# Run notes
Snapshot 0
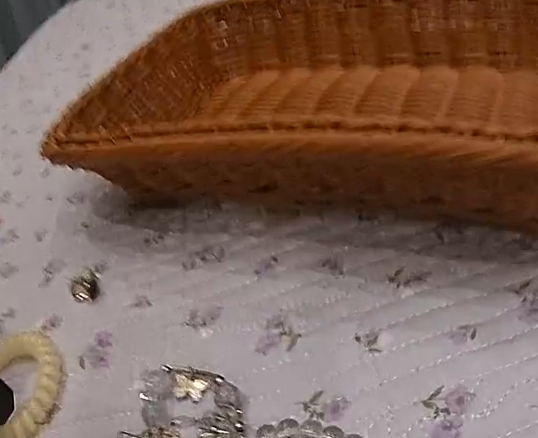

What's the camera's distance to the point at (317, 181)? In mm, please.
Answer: 202 mm
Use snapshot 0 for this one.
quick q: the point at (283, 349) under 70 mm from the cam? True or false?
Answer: false
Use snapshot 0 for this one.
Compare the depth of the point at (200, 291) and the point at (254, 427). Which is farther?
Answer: the point at (200, 291)
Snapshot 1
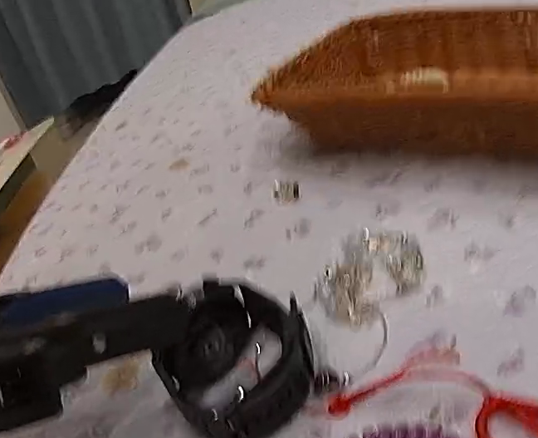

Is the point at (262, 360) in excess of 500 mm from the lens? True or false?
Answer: false
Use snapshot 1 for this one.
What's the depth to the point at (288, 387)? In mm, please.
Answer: 173 mm
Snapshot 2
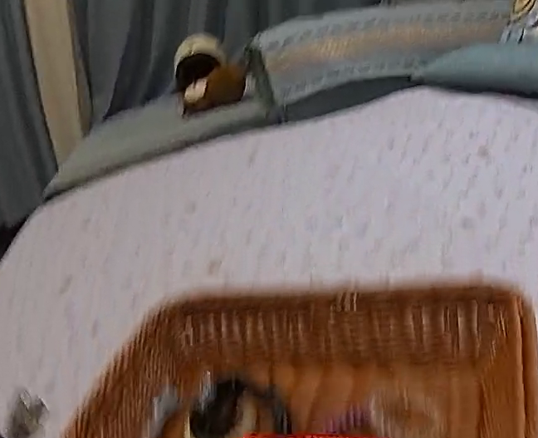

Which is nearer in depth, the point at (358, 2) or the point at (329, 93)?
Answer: the point at (329, 93)
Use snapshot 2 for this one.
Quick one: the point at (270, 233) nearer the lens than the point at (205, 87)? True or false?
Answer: true
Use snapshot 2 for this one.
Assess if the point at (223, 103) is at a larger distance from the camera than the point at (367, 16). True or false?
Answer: true
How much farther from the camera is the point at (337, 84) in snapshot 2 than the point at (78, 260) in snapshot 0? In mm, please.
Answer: 973 mm
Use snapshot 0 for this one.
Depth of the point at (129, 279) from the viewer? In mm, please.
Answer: 233 mm
